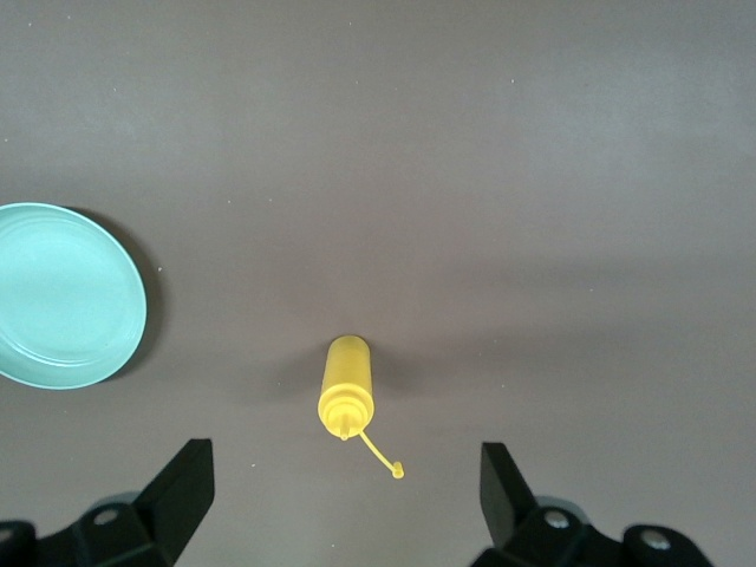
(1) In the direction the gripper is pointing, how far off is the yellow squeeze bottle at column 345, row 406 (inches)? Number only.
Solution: 8.1
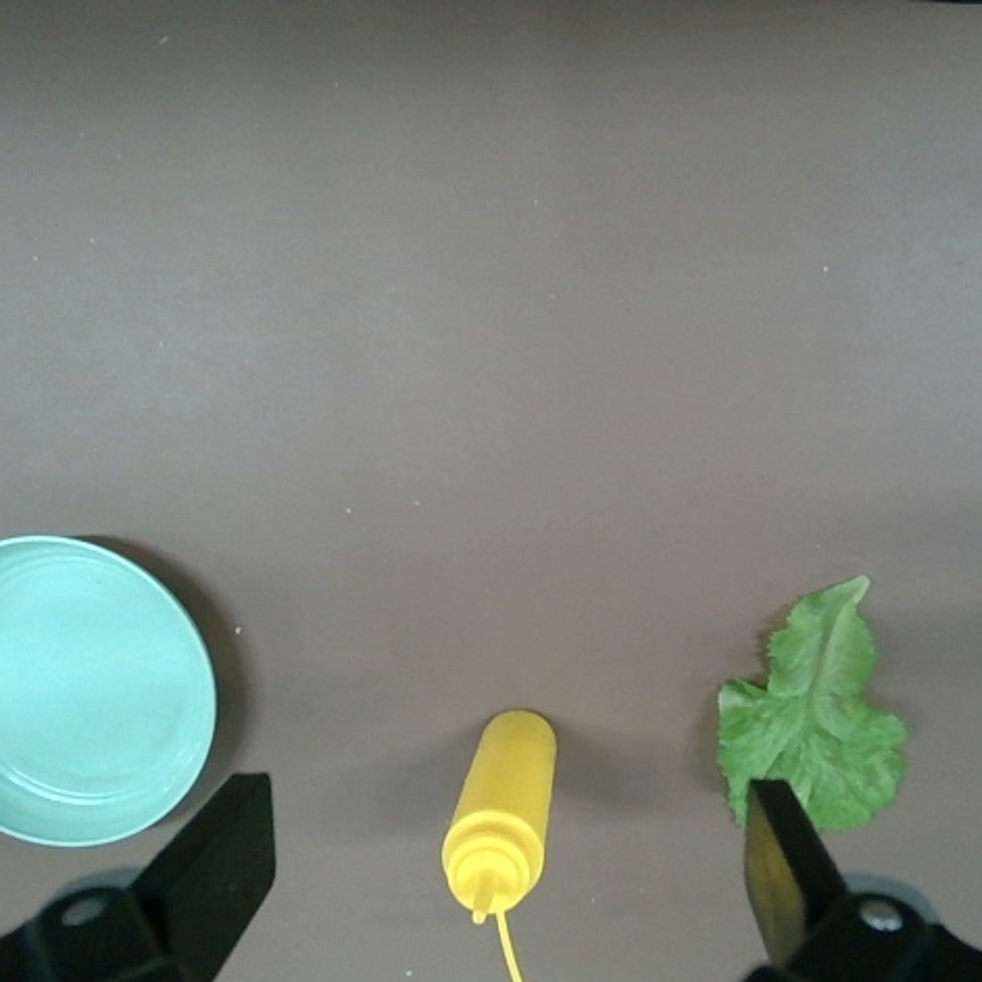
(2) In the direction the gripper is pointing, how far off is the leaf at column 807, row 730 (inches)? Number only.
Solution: 12.3
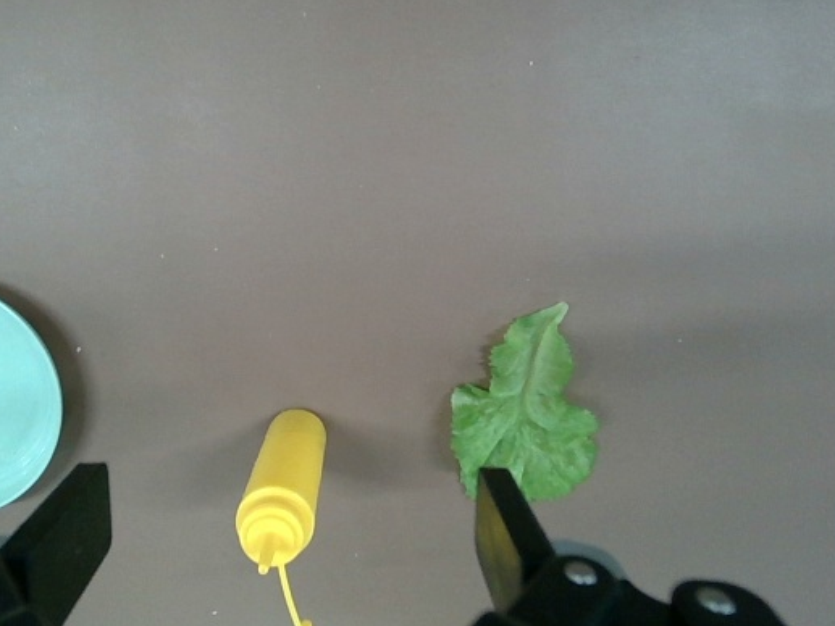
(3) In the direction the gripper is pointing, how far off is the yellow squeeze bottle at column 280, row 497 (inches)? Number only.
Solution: 7.7
